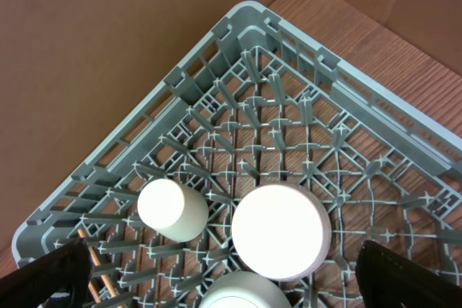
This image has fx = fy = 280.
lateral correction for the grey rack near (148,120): Left
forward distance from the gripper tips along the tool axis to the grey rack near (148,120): 322 millimeters
